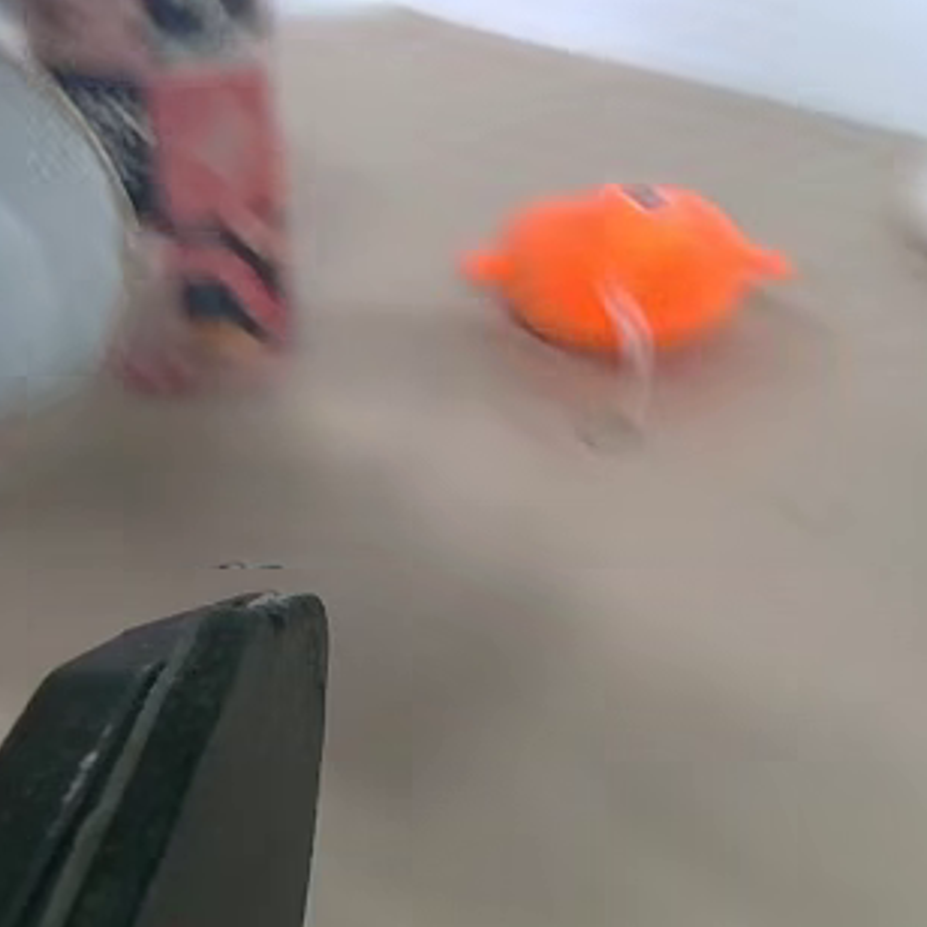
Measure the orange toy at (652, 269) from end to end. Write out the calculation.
True span ~ 11.3 cm
Endpoints: (468, 269), (787, 269)
Span in pixels = 787 - 468 = 319 px
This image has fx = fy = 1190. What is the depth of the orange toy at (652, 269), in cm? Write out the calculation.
Distance = focal length * true span / span in pixels = 1190 * 11.3 / 319 = 42.2 cm
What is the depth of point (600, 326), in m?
0.388
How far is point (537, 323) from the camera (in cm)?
40.6
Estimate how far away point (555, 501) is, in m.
0.323
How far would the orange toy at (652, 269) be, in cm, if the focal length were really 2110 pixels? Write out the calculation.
Distance = focal length * true span / span in pixels = 2110 * 11.3 / 319 = 74.7 cm
